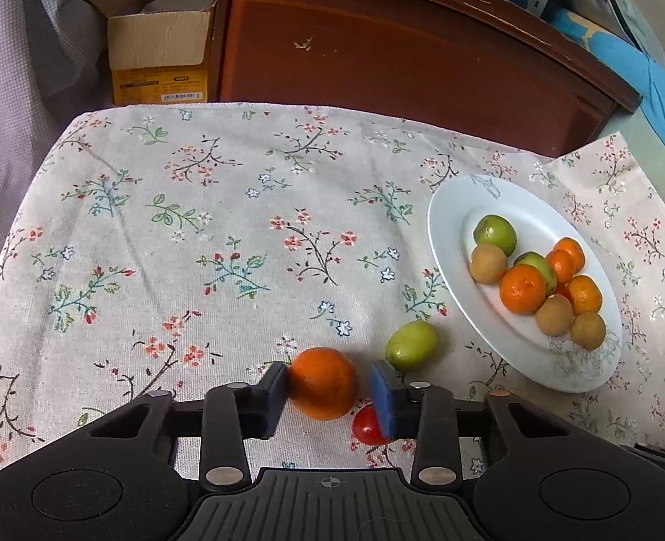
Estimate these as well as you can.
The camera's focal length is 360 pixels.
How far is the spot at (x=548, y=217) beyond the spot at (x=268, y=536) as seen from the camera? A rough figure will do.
About 0.26m.

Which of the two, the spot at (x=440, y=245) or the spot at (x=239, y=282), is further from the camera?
The spot at (x=440, y=245).

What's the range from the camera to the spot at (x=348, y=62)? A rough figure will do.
About 0.28m.

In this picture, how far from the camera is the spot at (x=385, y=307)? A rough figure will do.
About 0.21m.

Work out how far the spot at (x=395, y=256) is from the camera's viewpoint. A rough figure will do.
About 0.23m.

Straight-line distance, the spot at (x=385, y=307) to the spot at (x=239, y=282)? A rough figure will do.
About 0.08m.

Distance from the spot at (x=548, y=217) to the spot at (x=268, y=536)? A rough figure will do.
About 0.35m.

